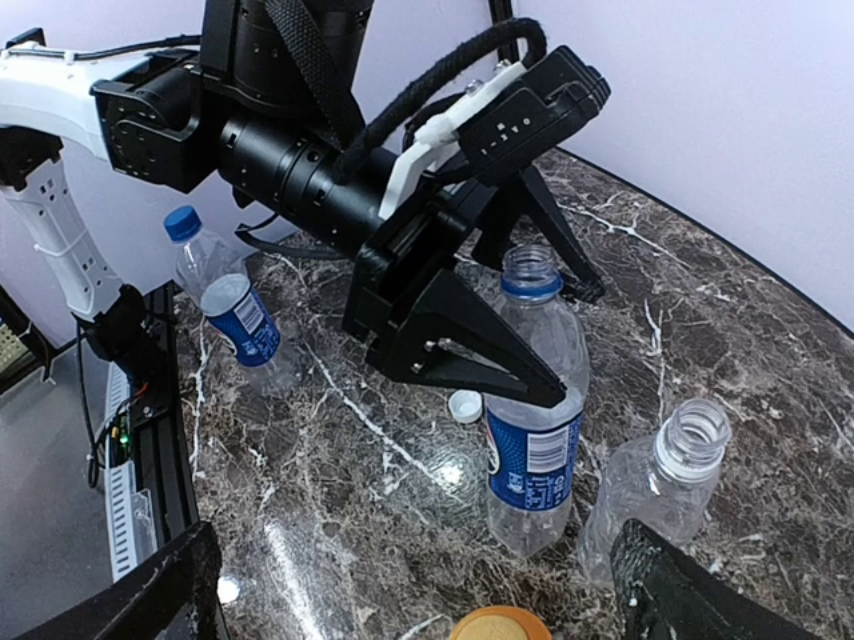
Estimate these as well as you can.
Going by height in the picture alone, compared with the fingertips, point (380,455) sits higher.
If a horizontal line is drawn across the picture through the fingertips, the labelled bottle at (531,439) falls above it.
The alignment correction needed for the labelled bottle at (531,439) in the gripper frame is 60 mm to the right and 67 mm down.
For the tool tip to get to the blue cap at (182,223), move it 191 mm to the left, 15 mm up and 275 mm forward.
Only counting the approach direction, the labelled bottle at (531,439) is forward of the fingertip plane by 118 mm.
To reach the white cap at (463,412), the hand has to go right.
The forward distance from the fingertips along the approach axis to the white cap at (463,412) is 282 mm.
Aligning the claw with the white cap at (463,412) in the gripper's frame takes 45 mm to the right and 172 mm down.
